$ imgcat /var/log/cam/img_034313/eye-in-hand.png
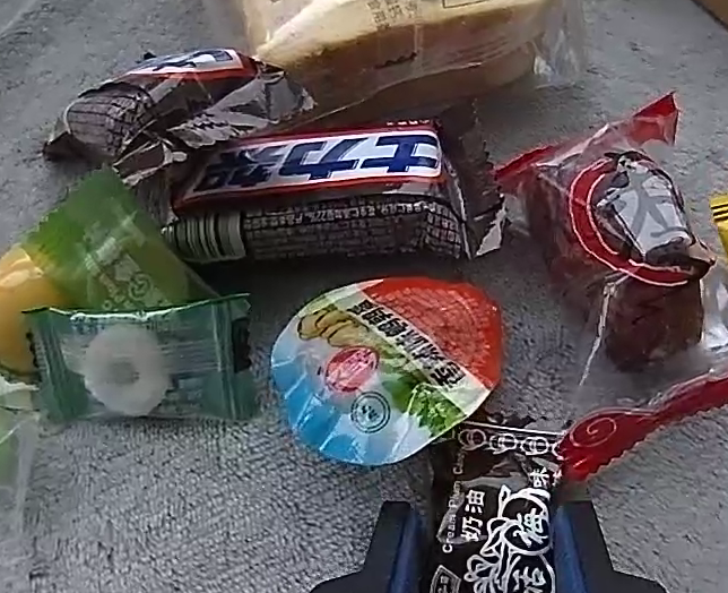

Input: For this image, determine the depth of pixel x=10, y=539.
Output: Pixel x=10, y=539 is at a depth of 4.9 in.
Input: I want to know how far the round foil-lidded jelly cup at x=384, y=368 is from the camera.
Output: The camera is separated from the round foil-lidded jelly cup at x=384, y=368 by 4.7 in.
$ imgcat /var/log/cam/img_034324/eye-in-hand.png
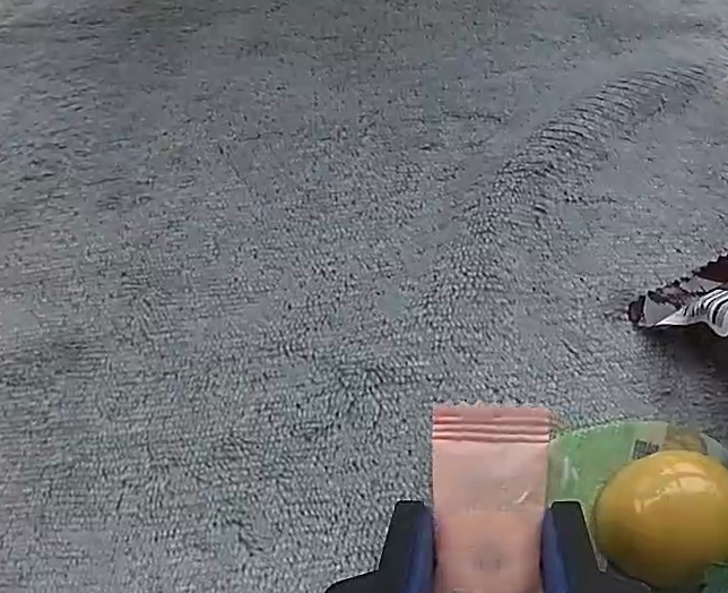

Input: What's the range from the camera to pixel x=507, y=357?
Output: From the viewpoint of this photo, pixel x=507, y=357 is 5.7 in away.
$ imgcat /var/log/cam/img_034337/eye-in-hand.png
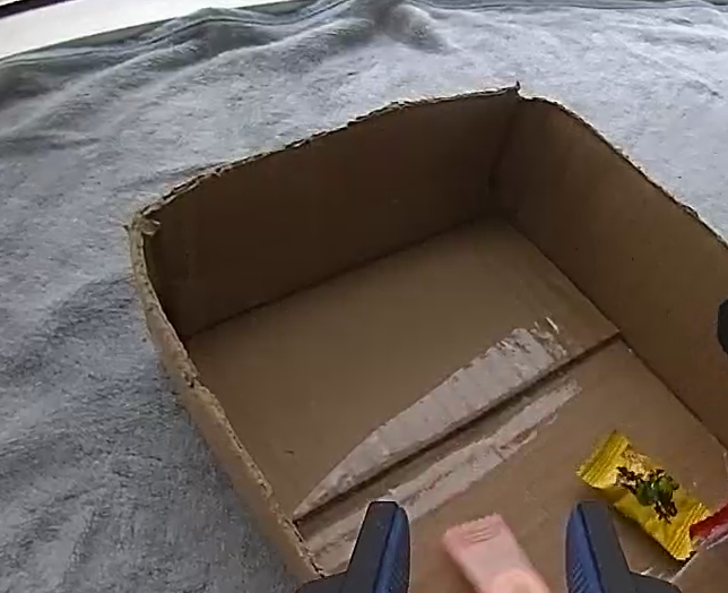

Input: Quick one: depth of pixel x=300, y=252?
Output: From the viewpoint of this photo, pixel x=300, y=252 is 9.7 in away.
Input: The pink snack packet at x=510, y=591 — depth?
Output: The pink snack packet at x=510, y=591 sits 7.5 in from the camera.
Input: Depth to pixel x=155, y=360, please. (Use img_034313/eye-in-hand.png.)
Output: Looking through the camera, pixel x=155, y=360 is about 5.2 in away.
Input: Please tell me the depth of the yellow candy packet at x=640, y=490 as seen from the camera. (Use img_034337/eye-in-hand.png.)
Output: From the lens, the yellow candy packet at x=640, y=490 is about 8.1 in away.
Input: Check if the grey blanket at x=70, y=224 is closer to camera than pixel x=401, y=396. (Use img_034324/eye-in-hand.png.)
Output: no
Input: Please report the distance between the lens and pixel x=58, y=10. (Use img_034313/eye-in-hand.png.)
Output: Judging by eye, pixel x=58, y=10 is 7.9 in from the camera.
